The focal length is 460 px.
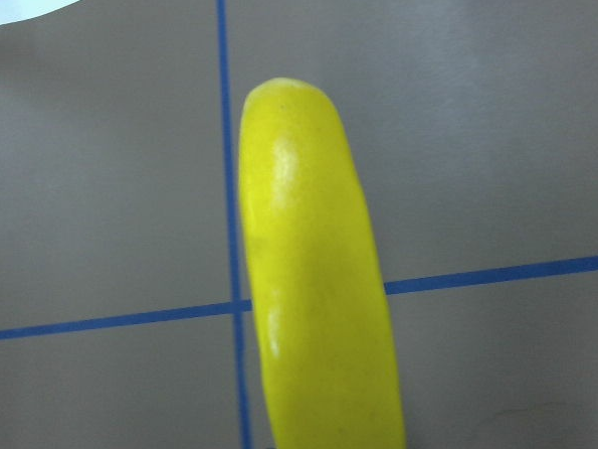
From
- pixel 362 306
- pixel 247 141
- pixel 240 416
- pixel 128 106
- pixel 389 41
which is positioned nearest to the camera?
pixel 362 306

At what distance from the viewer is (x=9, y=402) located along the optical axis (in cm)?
48.0

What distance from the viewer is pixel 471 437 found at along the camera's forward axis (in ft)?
1.071

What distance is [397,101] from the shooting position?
0.400 meters

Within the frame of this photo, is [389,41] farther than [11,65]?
No

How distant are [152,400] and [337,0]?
1.351ft

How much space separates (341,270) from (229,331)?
11.78 inches

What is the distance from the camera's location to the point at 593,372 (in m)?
0.309

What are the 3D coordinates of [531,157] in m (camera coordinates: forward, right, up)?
(0.352, 0.177, 0.051)

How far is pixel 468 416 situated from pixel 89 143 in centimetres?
46.0

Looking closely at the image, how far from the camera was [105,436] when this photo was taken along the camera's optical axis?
1.417 feet

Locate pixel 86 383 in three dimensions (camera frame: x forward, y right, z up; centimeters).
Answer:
(45.1, -20.6, -15.4)

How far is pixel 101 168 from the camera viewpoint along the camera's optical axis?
504 millimetres

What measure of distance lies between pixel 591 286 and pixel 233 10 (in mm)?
417

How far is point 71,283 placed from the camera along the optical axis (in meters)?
0.484

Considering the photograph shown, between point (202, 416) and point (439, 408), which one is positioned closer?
point (439, 408)

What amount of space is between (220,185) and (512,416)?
307mm

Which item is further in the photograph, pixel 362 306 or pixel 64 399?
pixel 64 399

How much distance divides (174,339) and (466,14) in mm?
387

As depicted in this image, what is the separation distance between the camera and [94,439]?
1.426ft

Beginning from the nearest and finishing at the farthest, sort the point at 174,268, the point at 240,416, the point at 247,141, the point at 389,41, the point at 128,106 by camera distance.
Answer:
the point at 247,141
the point at 240,416
the point at 389,41
the point at 174,268
the point at 128,106

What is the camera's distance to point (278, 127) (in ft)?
0.478

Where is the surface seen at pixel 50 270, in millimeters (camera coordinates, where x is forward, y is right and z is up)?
(499, -266, -49)
